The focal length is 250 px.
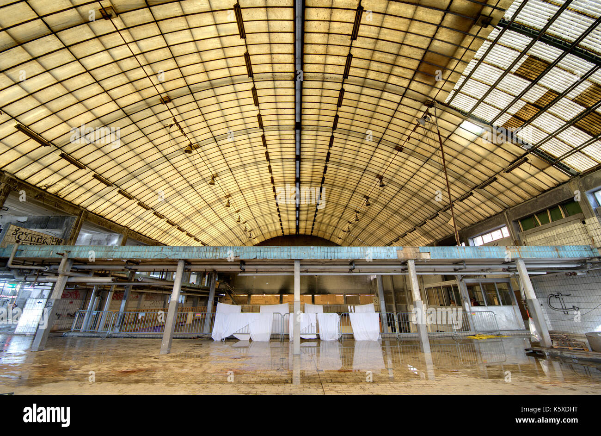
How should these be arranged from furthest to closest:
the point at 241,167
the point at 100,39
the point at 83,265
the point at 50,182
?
1. the point at 241,167
2. the point at 50,182
3. the point at 83,265
4. the point at 100,39

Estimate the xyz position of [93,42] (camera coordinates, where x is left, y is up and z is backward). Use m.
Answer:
(12.10, 10.24, -14.44)

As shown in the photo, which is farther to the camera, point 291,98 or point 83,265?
point 291,98

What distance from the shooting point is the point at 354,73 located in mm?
19312

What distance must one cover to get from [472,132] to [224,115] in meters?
21.3

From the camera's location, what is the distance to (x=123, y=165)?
76.4ft

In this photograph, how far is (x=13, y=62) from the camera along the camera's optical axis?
1345 cm

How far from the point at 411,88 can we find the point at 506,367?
1855 cm

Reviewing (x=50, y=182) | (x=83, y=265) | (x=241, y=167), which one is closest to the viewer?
(x=83, y=265)

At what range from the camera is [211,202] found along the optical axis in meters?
35.4

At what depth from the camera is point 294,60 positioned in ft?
61.5

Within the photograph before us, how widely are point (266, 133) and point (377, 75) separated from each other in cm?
1239

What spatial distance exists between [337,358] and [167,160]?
2444 centimetres

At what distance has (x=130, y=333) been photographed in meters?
18.4

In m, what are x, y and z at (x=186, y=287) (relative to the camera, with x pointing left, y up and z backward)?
(15.17, -9.20, -32.94)

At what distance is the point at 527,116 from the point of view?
55.3ft

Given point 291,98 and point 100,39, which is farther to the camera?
point 291,98

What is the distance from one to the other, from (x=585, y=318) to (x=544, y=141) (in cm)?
1293

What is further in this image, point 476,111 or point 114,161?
point 114,161

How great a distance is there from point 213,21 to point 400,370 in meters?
21.0

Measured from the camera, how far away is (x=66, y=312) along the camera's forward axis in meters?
25.2

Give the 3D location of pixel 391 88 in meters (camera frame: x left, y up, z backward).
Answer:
(-7.24, 10.29, -19.70)

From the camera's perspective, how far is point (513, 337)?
19.2m
